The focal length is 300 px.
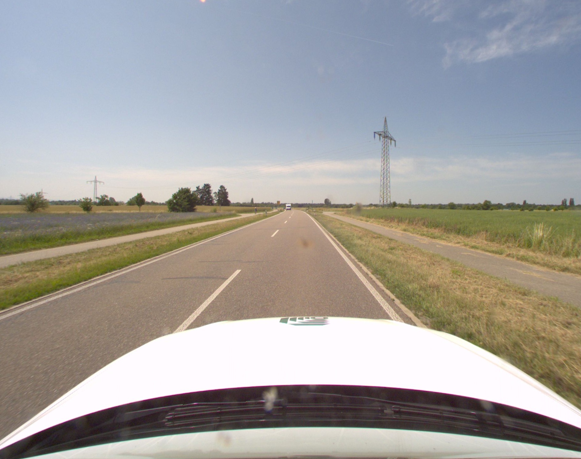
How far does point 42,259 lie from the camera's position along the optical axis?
9.63 metres

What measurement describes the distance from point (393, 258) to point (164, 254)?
7.42m

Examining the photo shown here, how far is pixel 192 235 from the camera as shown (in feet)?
53.7

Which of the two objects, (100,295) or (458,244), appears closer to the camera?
(100,295)

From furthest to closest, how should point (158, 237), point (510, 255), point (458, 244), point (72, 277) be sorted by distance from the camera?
point (158, 237), point (458, 244), point (510, 255), point (72, 277)

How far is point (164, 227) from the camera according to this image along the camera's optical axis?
24586mm

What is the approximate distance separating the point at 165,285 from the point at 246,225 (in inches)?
733

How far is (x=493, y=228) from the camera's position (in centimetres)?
1453

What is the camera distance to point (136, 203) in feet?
227

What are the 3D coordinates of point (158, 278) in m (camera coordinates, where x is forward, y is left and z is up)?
(6.68, 2.86, -1.04)

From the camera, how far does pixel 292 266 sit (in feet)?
24.6

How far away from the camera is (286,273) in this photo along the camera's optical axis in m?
6.84

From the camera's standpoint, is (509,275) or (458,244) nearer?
(509,275)

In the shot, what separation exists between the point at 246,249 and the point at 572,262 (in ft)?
33.2

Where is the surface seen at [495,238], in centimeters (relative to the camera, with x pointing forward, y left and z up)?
(1353, -950, -38)

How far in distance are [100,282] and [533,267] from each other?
1114 centimetres

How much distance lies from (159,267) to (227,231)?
36.3 feet

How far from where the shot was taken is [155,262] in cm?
875

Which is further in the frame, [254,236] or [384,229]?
[384,229]

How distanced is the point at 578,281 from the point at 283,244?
8.62 metres

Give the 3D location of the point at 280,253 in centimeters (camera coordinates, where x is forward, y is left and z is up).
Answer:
(971, 30, -73)

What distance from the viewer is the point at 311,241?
1276cm

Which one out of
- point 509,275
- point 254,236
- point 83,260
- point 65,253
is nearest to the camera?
point 509,275
